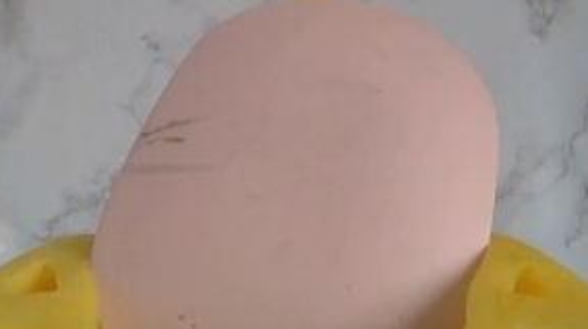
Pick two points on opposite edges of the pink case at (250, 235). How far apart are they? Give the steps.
Actual span ~ 3.6 cm
Opposite edges: (109, 200), (466, 290)
Apparent span = sqrt((466 - 109)**2 + (290 - 200)**2) = 368 px
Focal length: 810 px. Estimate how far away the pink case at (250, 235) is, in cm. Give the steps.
Distance from the camera = focal length * actual span / apparent span = 810 * 3.6 / 368 = 7.9 cm
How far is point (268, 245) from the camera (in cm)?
7.3
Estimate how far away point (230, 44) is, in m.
0.095
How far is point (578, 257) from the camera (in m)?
0.460
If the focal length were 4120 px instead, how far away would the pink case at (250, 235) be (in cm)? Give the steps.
Distance from the camera = focal length * actual span / apparent span = 4120 * 3.6 / 368 = 40.3 cm
